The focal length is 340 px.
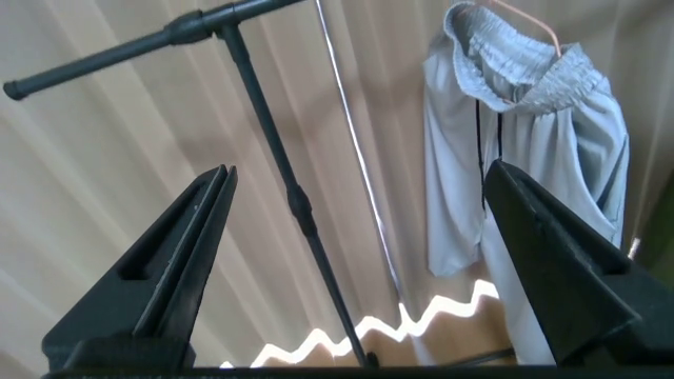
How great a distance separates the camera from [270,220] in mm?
923

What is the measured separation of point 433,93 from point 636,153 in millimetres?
758

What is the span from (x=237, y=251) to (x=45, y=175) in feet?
1.583

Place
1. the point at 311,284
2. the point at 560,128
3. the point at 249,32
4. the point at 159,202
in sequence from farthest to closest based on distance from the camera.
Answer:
the point at 311,284
the point at 159,202
the point at 249,32
the point at 560,128

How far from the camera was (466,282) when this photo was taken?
1.155 m

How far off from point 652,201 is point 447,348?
770 millimetres

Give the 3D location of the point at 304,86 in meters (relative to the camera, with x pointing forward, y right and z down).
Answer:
(0.739, -0.058, -0.229)

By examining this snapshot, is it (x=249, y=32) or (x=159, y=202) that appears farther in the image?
(x=159, y=202)

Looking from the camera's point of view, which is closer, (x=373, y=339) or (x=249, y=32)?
(x=249, y=32)

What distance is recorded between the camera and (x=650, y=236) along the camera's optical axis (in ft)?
3.372

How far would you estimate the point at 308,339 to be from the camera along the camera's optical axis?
4.265 ft

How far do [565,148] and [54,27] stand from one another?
85.7 centimetres

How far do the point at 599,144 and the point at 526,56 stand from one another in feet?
0.491

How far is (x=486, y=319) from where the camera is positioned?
1.174 m

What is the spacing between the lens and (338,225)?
973mm

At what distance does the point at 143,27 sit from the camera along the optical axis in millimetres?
633

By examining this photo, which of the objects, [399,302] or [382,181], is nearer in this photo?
[382,181]

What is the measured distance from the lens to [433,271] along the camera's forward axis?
0.963 metres

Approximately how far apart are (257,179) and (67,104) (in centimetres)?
41.7

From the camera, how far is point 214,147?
784 mm

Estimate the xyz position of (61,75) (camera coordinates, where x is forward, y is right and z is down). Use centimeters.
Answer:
(42.7, -34.0, -14.8)

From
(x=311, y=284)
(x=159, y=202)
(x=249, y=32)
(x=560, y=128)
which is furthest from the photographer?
(x=311, y=284)

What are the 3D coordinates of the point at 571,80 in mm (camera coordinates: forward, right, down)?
(344, 245, -115)
